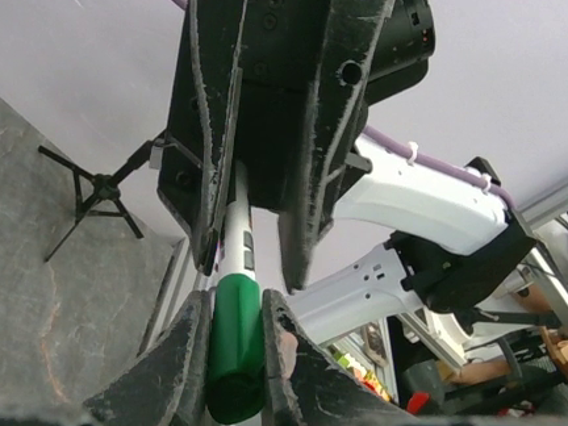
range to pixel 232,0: 203 mm.
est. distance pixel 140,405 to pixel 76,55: 782 mm.
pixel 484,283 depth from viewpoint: 538 mm.
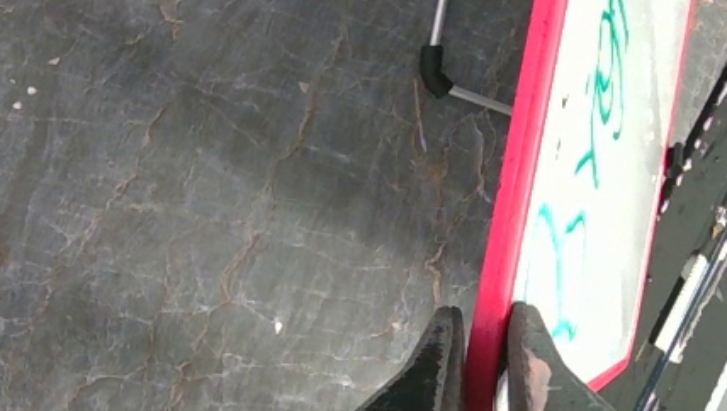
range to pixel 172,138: 314 mm.
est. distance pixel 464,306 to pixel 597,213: 188 mm.
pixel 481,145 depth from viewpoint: 376 mm.
